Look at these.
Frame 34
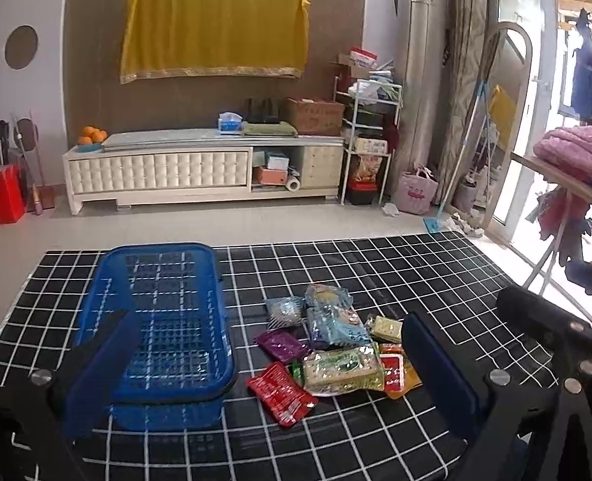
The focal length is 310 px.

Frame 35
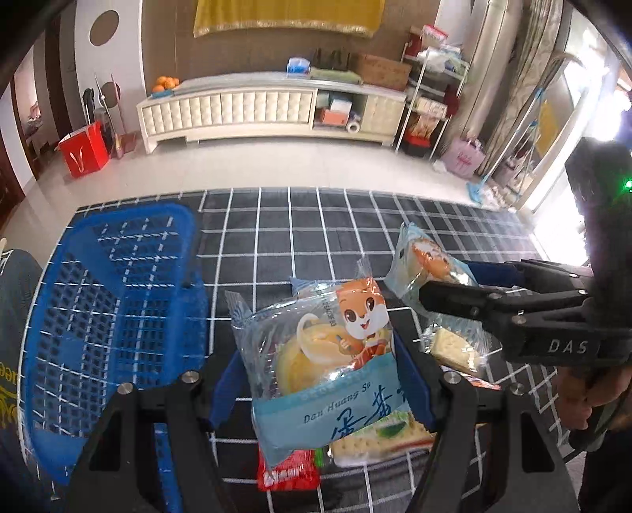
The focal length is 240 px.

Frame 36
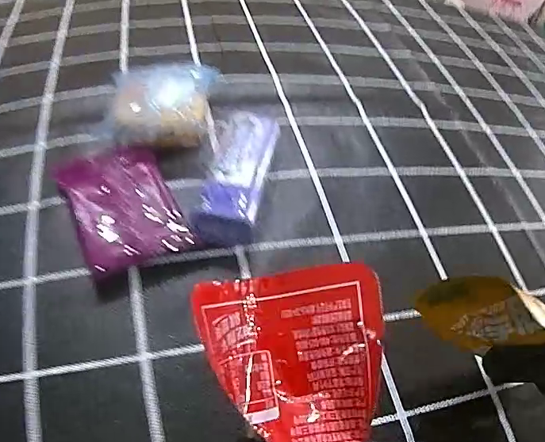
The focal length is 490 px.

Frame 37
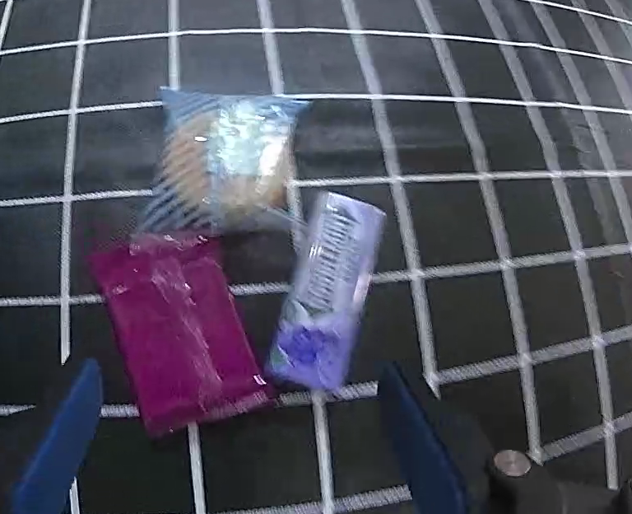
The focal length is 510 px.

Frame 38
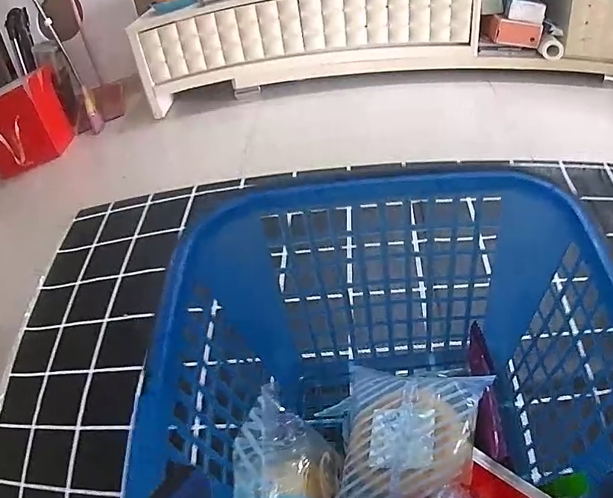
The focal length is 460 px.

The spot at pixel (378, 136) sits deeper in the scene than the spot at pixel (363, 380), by 1.029m.
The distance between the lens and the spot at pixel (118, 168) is 1.409m.
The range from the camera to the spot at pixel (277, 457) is 0.171m.
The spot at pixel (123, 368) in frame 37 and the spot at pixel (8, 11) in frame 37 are 0.216m apart.
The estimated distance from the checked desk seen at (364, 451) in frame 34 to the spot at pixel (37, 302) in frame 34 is 0.601m.
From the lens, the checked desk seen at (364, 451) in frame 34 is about 0.317m away.
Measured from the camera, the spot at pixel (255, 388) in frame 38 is 0.224m away.
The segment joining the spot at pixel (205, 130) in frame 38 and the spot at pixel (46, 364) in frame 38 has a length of 1.205m.
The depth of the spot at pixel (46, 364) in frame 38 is 0.330m.
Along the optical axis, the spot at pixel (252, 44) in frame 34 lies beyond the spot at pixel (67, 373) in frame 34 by 1.534m.
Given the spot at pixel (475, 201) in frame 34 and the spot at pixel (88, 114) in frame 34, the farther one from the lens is the spot at pixel (475, 201) in frame 34.
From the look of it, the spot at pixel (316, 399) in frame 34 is 0.376m from the camera.
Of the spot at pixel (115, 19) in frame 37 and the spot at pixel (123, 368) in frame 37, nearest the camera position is the spot at pixel (123, 368) in frame 37.
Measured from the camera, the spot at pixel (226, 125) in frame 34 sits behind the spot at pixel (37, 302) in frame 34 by 1.234m.
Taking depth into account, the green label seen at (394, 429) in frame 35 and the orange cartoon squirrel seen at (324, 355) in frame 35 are 0.177m apart.
